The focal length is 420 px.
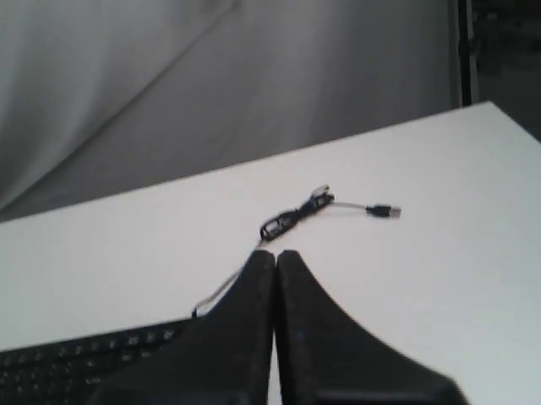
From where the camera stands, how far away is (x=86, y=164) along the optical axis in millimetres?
1242

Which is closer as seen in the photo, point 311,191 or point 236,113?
point 311,191

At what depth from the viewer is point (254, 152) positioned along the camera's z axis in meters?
1.244

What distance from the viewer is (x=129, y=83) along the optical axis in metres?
1.127

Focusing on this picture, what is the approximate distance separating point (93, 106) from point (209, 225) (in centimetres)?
73.7

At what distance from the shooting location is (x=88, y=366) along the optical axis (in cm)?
40.7

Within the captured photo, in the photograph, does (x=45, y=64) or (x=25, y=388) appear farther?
(x=45, y=64)

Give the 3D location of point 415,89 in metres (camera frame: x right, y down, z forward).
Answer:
(0.400, -0.266, 1.152)

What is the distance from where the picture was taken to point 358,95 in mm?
1158

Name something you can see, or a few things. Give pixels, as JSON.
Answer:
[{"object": "cable", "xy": [300, 215]}]

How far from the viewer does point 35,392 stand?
398 millimetres

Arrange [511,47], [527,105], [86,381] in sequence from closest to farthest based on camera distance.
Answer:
[86,381]
[527,105]
[511,47]

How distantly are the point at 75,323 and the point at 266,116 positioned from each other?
80.8cm

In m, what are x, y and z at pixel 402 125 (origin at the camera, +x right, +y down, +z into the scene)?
(0.217, -0.099, 0.683)

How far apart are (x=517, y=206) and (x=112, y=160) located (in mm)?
1076

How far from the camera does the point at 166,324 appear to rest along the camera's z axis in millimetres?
423

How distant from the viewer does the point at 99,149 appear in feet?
3.999

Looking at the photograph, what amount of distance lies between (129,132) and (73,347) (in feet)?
2.794
